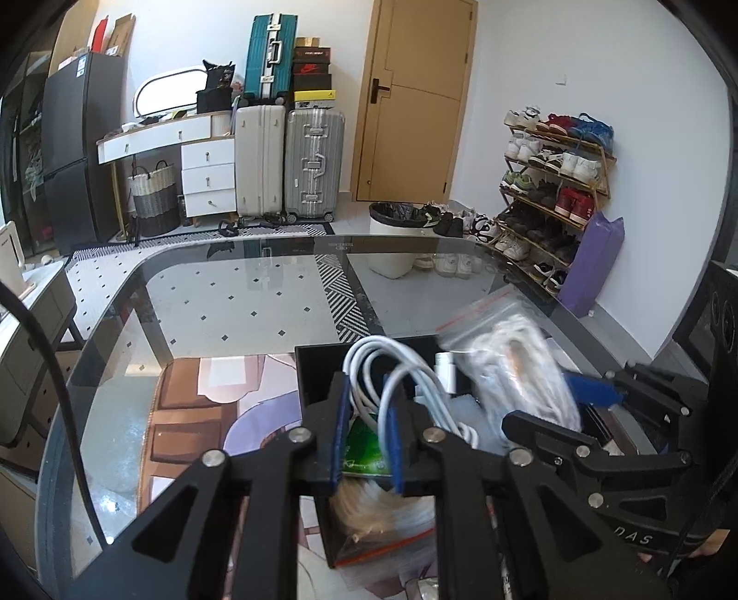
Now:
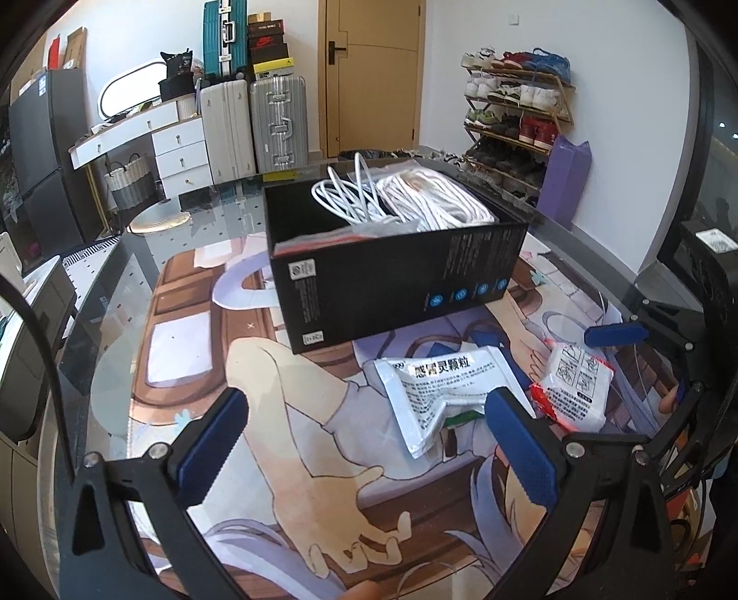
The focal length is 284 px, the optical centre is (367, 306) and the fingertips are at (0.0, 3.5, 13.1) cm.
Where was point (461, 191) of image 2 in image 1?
[559, 382]
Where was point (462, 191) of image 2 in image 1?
[559, 383]
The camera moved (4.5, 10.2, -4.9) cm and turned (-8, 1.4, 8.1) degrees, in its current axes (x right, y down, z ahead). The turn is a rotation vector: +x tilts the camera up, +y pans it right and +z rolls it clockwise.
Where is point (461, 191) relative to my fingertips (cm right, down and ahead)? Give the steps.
In image 1: (559, 382)
Lens distortion: too large to triangulate
Depth by eye ≈ 20.6 cm
Right of the camera ≈ 7.6 cm
Down from the camera ≈ -9.3 cm
From the fingertips = (right, down, depth) - fingertips = (7.6, -9.3, 20.6) - (0.0, 3.5, 13.1) = (7.6, -12.8, 7.5) cm
Is that point where the fingertips would close? no
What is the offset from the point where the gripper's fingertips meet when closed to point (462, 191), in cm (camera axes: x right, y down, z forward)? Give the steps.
In image 1: (559, 383)
Lens distortion: too large to triangulate
Depth by eye ≈ 20.6 cm
Right of the camera ≈ 7.7 cm
Down from the camera ≈ -9.2 cm
From the fingertips = (right, down, depth) - fingertips = (7.7, -9.2, 20.6) - (0.0, 3.5, 13.1) = (7.7, -12.7, 7.5) cm
Is that point where the fingertips would close? no
